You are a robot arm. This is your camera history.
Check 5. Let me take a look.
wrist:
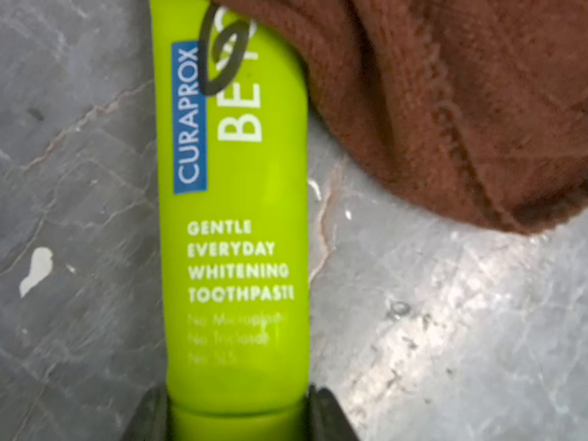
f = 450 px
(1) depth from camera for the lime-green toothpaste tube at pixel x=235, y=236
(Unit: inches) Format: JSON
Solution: {"result_in": 3.6}
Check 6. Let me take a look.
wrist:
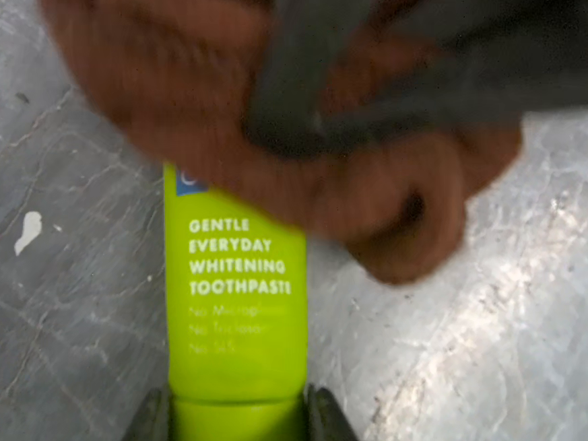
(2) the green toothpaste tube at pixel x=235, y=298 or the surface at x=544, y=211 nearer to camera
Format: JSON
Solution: {"result": "green toothpaste tube at pixel x=235, y=298"}
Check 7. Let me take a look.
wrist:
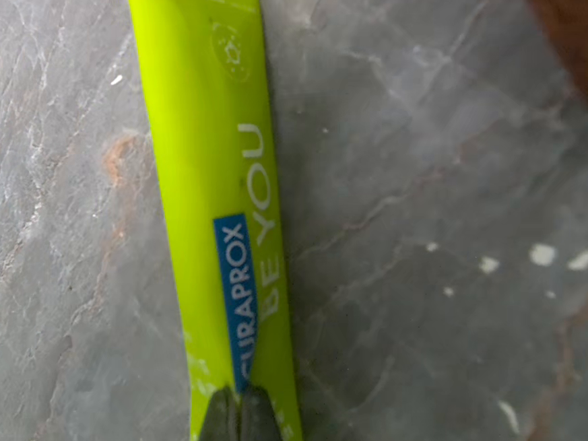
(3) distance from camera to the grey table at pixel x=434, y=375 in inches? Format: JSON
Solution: {"result_in": 4.2}
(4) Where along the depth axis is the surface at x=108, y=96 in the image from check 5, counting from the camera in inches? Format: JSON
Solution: {"result_in": 4.3}
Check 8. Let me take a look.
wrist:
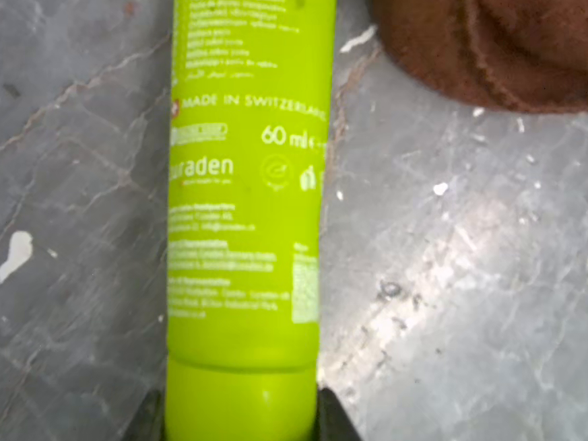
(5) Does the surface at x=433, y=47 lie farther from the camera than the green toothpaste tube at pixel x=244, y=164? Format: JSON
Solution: {"result": true}
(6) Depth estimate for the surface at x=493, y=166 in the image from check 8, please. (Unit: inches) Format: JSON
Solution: {"result_in": 4.9}
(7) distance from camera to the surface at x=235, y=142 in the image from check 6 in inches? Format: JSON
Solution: {"result_in": 3.7}
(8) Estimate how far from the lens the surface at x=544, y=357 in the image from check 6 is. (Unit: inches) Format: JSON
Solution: {"result_in": 5.1}
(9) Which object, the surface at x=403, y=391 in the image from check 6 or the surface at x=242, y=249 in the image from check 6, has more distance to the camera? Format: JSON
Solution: {"result": "surface at x=403, y=391 in the image from check 6"}
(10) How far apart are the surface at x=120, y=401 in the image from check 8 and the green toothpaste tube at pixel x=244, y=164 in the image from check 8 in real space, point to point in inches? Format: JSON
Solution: {"result_in": 2.4}
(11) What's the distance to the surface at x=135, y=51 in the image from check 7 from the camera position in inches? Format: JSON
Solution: {"result_in": 5.6}
